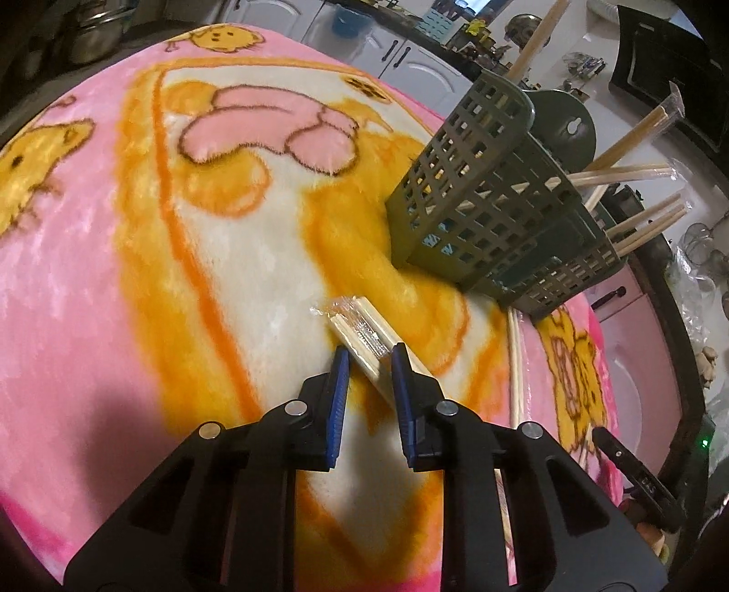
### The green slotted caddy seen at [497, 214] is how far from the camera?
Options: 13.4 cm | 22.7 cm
13.4 cm

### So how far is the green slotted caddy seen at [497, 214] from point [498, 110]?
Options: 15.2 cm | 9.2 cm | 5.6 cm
5.6 cm

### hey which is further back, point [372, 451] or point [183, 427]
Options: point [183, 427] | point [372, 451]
point [372, 451]

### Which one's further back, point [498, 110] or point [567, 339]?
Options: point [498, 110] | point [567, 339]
point [567, 339]

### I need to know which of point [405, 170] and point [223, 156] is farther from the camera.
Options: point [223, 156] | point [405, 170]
point [405, 170]

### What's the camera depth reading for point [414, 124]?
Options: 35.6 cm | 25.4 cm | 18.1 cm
35.6 cm

